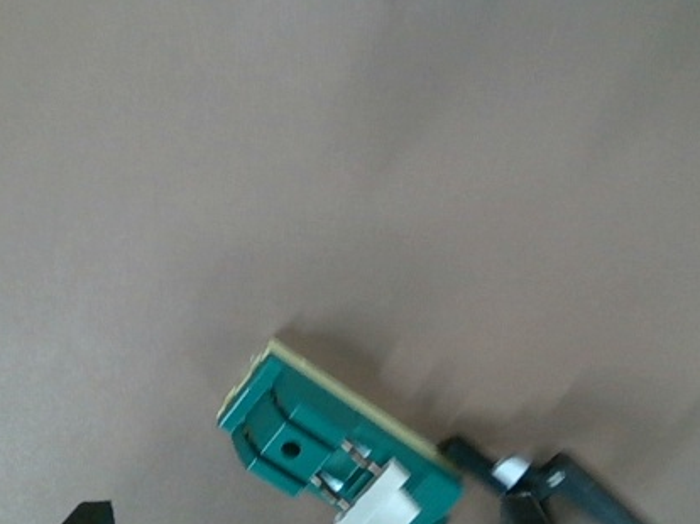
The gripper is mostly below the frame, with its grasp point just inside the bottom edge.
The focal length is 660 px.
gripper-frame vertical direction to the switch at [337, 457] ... down
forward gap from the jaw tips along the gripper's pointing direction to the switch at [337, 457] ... 13.7 centimetres
